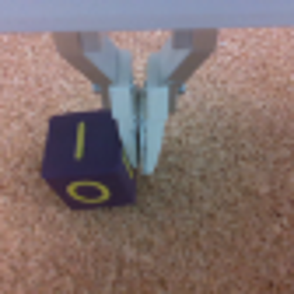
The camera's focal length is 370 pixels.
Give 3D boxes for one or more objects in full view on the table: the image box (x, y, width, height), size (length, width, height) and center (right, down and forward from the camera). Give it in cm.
1. dark purple cube: [42, 108, 94, 102], [3.7, 3.1, 5.0], [-2.5, 1.0, 17.5] cm

